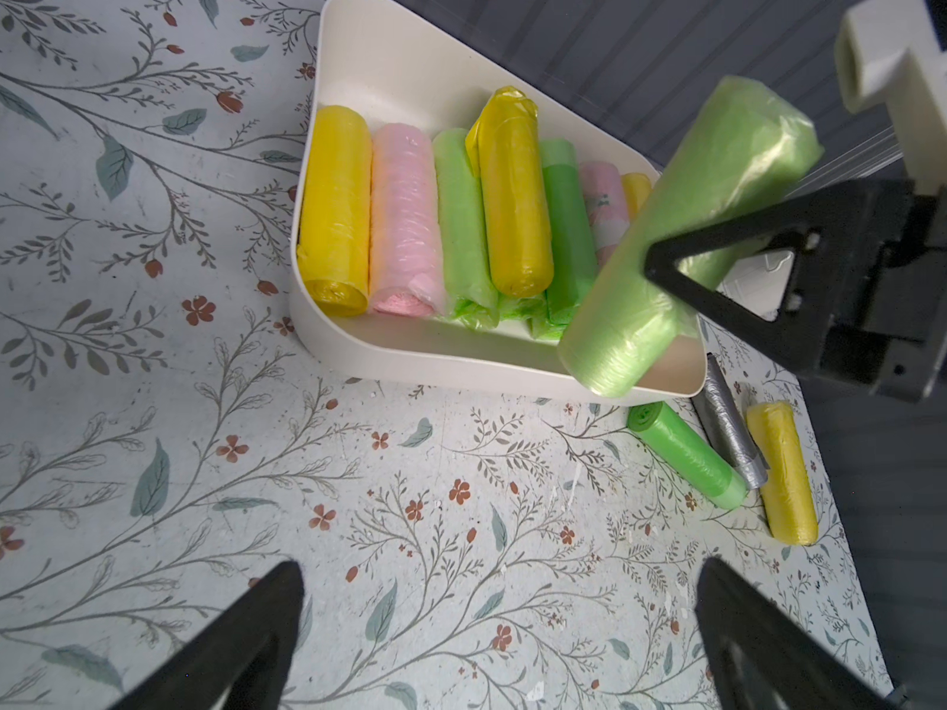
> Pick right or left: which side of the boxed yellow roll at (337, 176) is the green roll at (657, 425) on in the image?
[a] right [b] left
a
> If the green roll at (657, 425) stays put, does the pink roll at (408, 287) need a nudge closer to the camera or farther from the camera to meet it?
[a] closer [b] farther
b
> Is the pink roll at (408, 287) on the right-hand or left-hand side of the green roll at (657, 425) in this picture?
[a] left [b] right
a
